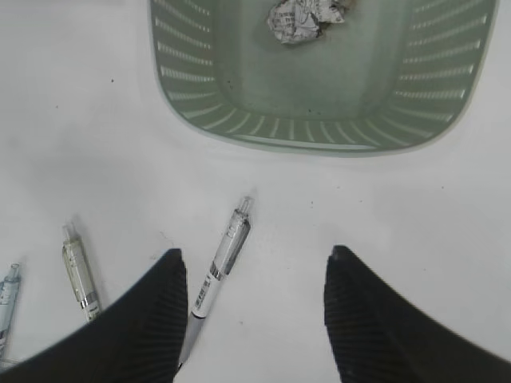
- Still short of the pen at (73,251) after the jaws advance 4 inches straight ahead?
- Yes.
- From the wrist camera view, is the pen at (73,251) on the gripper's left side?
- Yes.
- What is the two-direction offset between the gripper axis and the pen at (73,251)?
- Left 5.1 inches, then down 3.9 inches.
